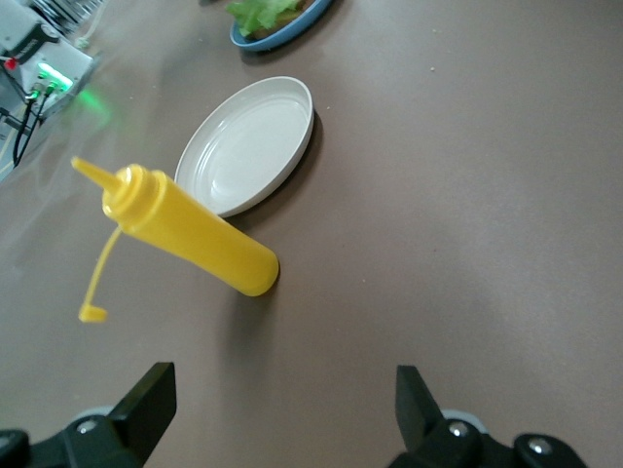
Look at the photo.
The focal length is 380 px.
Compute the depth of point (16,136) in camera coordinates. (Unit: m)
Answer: about 1.036m
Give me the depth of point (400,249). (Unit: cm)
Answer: about 28.9cm
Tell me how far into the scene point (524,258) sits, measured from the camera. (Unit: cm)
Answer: about 24.0cm
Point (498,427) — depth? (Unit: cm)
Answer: about 20.4cm
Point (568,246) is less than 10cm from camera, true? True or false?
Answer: false
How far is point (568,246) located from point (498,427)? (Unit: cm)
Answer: about 11.6cm
